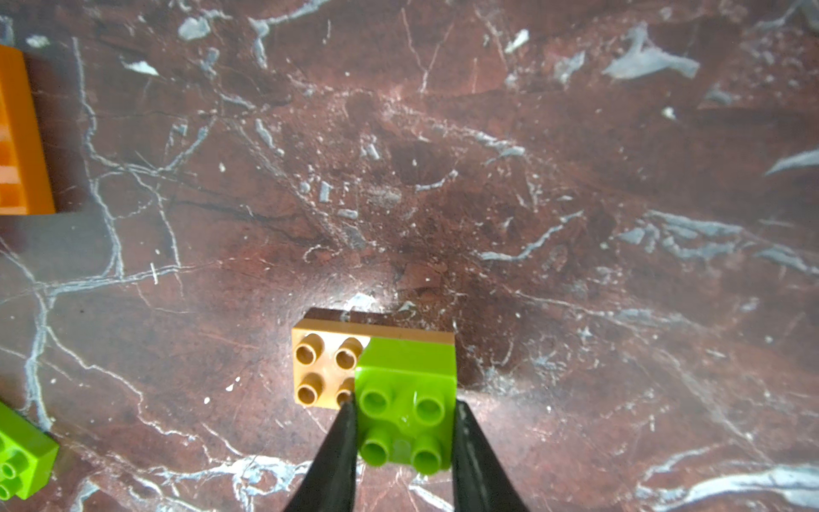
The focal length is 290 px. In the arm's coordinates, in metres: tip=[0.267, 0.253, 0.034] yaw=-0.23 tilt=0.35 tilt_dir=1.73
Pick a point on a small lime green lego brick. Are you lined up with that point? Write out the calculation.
Small lime green lego brick: pixel (405, 372)
Going straight down, the gripper lands at: (404, 415)
Offset right in the picture ≈ 0.001 m
Offset up in the picture ≈ 0.017 m
Picture right, in the arm's axes = (cos(yaw), sin(yaw)) = (cos(-0.23), sin(-0.23)) = (0.974, -0.228)
Picture up, in the arm's axes = (-sin(yaw), cos(yaw)) = (0.228, 0.974)
Move = offset right * picture right + offset up * picture up = 0.001 * (0.974, -0.228) + 0.017 * (0.228, 0.974) = (0.005, 0.016) m
New position = tip + move = (0.267, 0.253) + (0.005, 0.016) = (0.272, 0.269) m
Distance to move = sqrt(0.005^2 + 0.016^2) = 0.017 m
Lined up (within 0.02 m)? 0.017 < 0.02, so yes
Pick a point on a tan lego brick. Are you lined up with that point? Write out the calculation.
Tan lego brick: pixel (328, 344)
Going straight down, the gripper lands at: (404, 415)
Offset right in the picture ≈ -0.031 m
Offset up in the picture ≈ 0.014 m
Picture right, in the arm's axes = (cos(yaw), sin(yaw)) = (cos(-0.23), sin(-0.23)) = (0.974, -0.228)
Picture up, in the arm's axes = (-sin(yaw), cos(yaw)) = (0.228, 0.974)
Move = offset right * picture right + offset up * picture up = -0.031 * (0.974, -0.228) + 0.014 * (0.228, 0.974) = (-0.027, 0.021) m
New position = tip + move = (0.267, 0.253) + (-0.027, 0.021) = (0.240, 0.274) m
Distance to move = sqrt((-0.027)^2 + 0.021^2) = 0.034 m
Lined up (within 0.02 m)? 0.034 >= 0.02, so no
